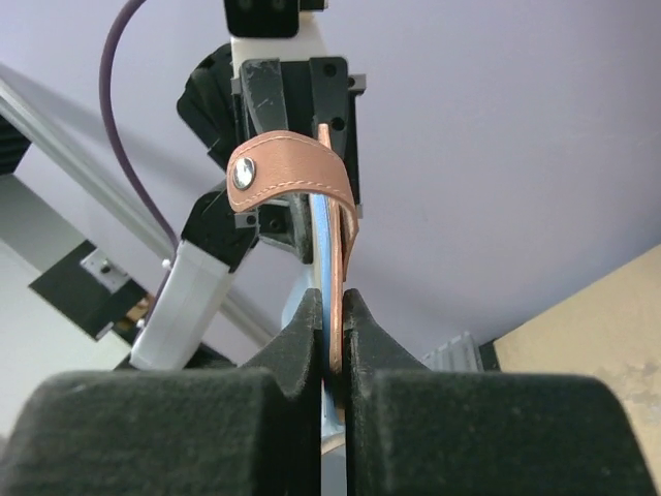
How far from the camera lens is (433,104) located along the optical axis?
0.566m

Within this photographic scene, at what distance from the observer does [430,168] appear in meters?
0.607

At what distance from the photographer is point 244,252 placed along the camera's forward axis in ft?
1.166

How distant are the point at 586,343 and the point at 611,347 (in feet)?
0.117

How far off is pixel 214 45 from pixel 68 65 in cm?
25.2

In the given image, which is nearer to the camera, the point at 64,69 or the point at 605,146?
the point at 605,146

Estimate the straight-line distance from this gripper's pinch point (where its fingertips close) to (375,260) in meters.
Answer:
0.551

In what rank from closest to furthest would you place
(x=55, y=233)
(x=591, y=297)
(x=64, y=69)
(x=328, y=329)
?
(x=328, y=329), (x=591, y=297), (x=64, y=69), (x=55, y=233)

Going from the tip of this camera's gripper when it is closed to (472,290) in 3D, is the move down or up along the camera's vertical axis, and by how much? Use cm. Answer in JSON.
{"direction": "down", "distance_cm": 4.8}

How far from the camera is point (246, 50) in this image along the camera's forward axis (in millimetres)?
237

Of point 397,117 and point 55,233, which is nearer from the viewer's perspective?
point 397,117

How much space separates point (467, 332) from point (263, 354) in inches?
27.42

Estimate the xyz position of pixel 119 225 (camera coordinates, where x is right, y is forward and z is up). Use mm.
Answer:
(-509, 939, 65)

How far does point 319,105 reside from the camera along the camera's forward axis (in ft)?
0.716

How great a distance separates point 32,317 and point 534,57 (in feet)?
10.083

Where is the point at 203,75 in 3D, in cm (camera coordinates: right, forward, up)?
(-9.7, 29.2, 12.9)

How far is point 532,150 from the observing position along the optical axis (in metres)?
0.568

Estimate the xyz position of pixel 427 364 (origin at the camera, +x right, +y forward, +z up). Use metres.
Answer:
(0.167, 0.753, -0.206)

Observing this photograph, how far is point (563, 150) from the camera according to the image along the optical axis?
0.559 m

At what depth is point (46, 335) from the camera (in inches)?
100.17

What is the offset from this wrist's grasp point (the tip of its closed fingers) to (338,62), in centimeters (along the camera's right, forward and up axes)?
(0.2, 7.6, 12.3)

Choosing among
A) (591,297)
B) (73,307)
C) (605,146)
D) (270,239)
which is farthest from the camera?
(73,307)

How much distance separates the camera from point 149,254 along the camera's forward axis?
3.115 ft

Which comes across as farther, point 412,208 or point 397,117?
point 412,208

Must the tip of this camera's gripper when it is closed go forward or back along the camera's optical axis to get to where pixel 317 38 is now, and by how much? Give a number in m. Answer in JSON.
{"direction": "forward", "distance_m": 0.096}

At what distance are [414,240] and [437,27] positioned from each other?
1.009 ft

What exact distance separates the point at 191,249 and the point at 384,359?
0.311 metres
